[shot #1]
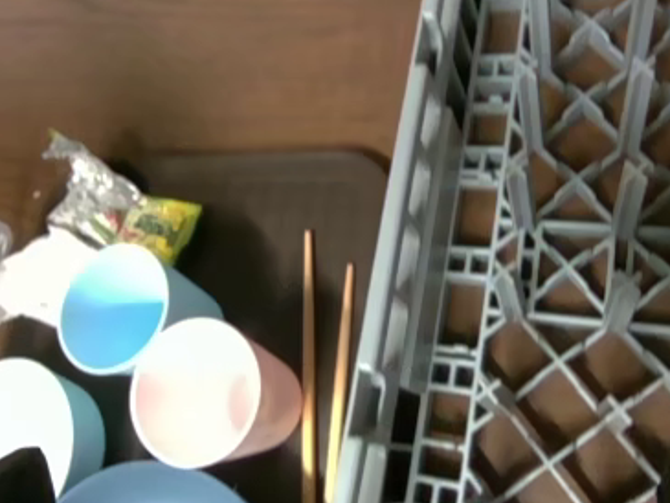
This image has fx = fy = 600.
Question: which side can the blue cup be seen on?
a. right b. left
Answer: b

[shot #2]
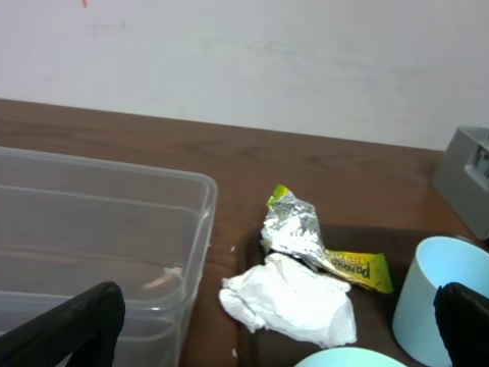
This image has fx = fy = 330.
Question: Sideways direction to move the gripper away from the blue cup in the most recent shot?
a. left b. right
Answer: a

